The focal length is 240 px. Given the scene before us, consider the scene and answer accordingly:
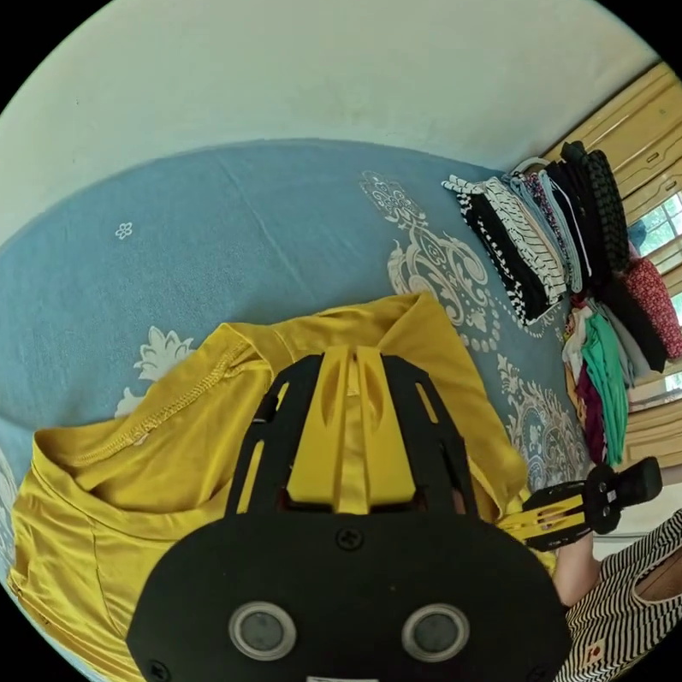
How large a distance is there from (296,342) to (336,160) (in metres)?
0.484

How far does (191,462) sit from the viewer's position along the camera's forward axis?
221mm

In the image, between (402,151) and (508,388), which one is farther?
(402,151)

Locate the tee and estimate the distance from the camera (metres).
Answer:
(150, 471), 0.201 metres

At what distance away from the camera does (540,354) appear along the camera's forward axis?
1.814 ft

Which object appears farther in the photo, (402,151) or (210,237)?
(402,151)

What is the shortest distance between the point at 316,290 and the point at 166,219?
27.7cm

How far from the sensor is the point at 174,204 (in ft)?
1.023

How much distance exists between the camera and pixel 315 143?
490mm

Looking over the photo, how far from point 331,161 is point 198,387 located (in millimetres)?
548

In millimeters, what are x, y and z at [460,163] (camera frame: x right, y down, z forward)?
(507, -779, 805)

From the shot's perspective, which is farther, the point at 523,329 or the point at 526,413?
the point at 523,329

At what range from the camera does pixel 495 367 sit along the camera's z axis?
1.480 feet

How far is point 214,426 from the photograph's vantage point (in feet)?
0.795

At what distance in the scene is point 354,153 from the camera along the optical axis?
53.1 cm

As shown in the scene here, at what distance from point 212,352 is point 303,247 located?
216 millimetres

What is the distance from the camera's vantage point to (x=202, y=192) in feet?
1.100

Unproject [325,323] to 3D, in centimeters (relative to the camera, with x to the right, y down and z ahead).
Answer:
(-2.1, -2.4, 32.9)
